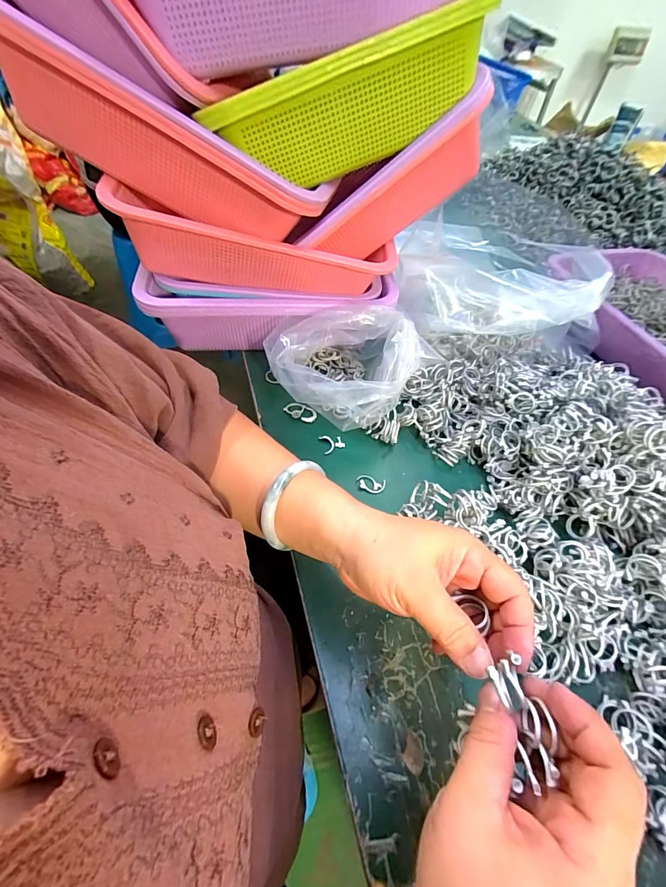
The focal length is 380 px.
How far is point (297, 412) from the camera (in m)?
0.438
